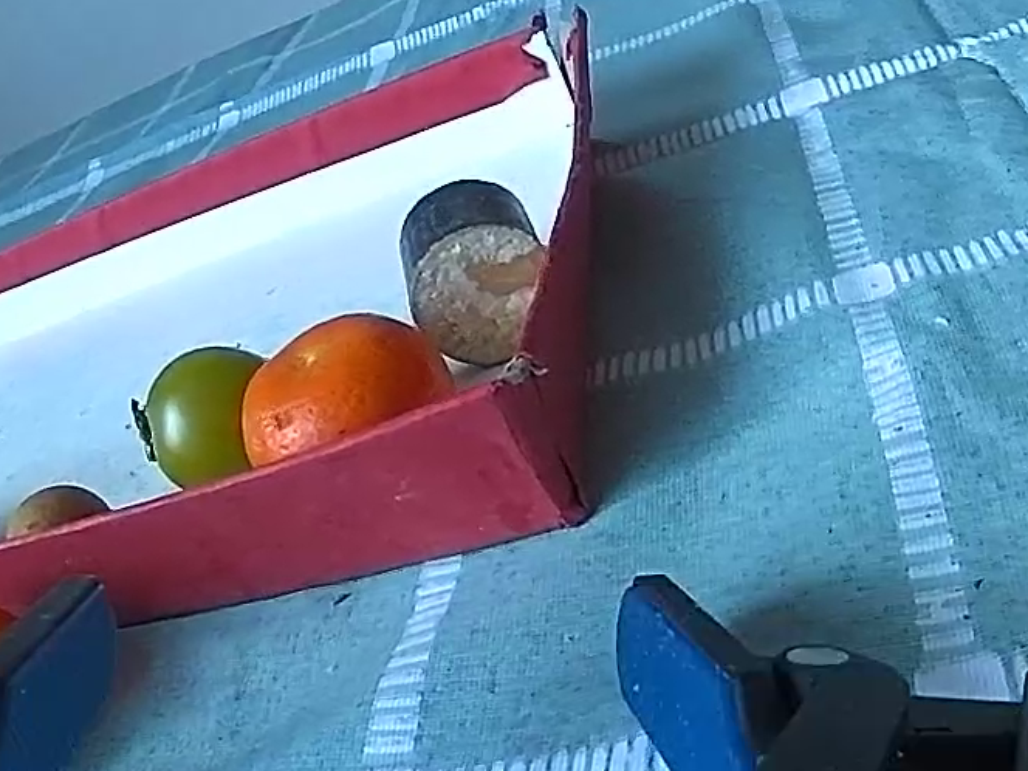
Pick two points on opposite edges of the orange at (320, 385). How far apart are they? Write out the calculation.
Actual span: about 4.1 cm
Opposite edges: (241, 417), (427, 343)
Span in the image = sqrt((427 - 241)^2 + (417 - 343)^2) = 200 px
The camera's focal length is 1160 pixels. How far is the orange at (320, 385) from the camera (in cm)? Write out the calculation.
Depth = focal length * actual span / span in the image = 1160 * 4.1 / 200 = 23.8 cm
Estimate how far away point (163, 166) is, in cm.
57.0
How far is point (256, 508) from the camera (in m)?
0.215
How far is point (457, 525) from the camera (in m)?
0.212
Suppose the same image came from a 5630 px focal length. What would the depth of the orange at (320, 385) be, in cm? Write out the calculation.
Depth = focal length * actual span / span in the image = 5630 * 4.1 / 200 = 115.4 cm
